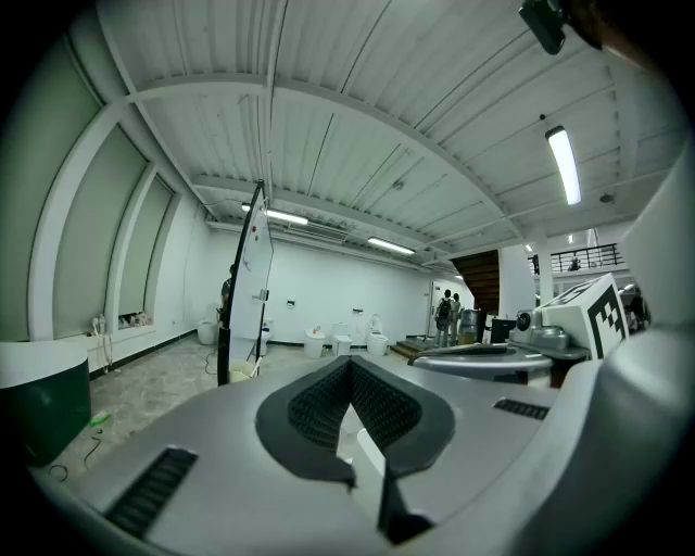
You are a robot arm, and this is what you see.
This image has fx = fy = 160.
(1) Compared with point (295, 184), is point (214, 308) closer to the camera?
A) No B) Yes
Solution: A
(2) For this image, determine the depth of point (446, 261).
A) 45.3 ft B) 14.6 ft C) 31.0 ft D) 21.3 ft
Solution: B
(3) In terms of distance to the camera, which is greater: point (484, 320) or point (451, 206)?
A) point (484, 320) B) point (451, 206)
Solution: A
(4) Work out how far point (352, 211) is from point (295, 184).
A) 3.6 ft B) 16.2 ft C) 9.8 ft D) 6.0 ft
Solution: A
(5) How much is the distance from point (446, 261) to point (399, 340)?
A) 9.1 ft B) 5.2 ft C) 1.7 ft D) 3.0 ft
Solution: A
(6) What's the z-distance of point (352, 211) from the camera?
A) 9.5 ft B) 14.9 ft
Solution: A
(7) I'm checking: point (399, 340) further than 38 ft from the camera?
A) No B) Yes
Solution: A
